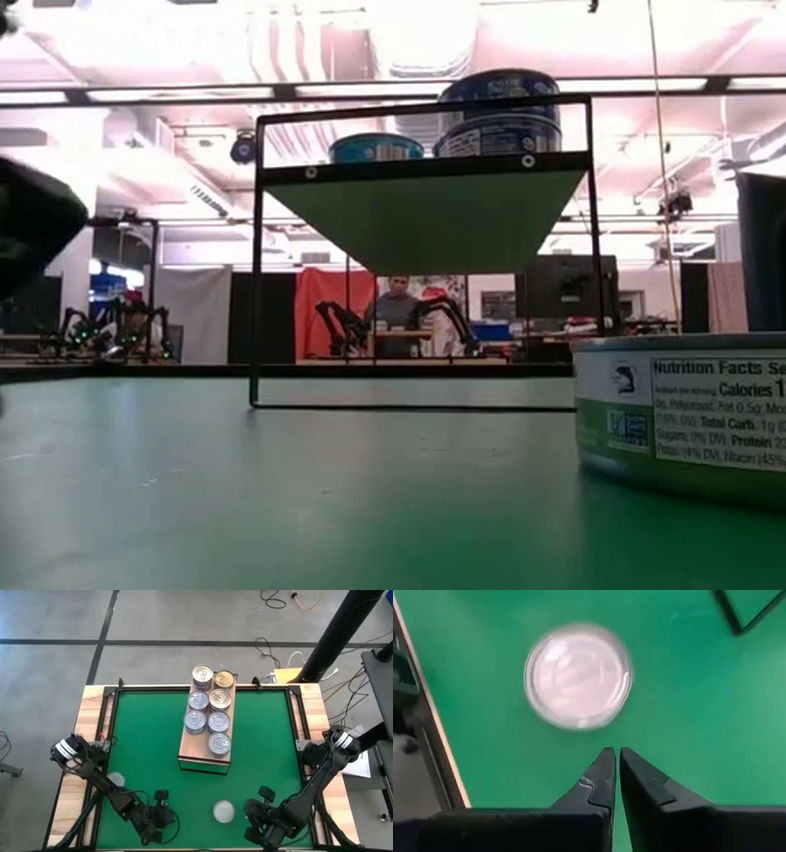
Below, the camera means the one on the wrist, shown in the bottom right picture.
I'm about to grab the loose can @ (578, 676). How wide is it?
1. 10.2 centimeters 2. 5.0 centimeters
1
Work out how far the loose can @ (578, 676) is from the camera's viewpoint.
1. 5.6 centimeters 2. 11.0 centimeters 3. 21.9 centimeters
3
